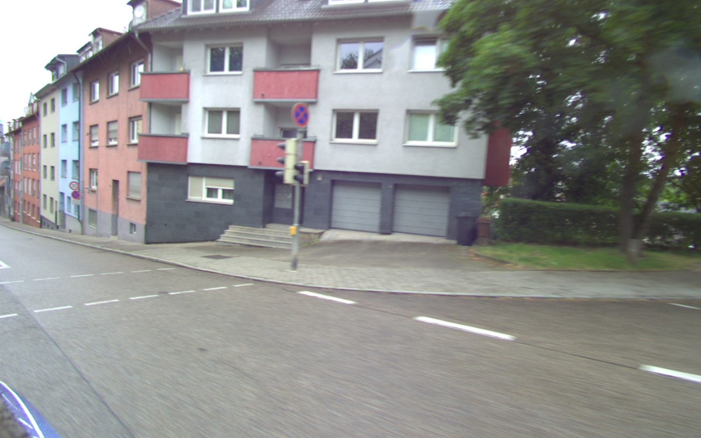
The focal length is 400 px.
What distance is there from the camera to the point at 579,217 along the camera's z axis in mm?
13522

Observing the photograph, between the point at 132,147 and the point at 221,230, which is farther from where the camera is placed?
the point at 132,147

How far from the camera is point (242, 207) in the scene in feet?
57.0

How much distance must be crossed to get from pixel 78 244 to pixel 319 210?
1427cm

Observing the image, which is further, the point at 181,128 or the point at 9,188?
the point at 9,188

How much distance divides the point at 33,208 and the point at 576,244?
53.1 metres

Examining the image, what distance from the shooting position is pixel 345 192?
53.9 ft

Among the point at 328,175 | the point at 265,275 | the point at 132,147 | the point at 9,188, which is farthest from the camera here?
the point at 9,188

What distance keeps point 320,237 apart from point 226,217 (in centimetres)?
482

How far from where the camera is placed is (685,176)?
23703mm

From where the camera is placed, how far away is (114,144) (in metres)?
23.2

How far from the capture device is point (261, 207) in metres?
17.1

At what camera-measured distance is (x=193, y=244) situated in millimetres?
17888

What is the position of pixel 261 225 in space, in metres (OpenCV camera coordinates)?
(-3.79, 0.28, 17.13)

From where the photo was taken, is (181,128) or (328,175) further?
(181,128)

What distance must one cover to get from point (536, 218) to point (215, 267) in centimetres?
1039

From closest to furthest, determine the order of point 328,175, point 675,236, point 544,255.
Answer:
point 544,255 → point 675,236 → point 328,175

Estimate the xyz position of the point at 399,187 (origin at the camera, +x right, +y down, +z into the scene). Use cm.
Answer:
(192, -118, 1578)

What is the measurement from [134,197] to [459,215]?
647 inches

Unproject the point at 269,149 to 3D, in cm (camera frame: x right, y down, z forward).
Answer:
(-331, -277, 1640)

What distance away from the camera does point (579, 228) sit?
13.3 meters

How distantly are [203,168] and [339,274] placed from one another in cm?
1086

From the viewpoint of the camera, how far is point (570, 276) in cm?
934
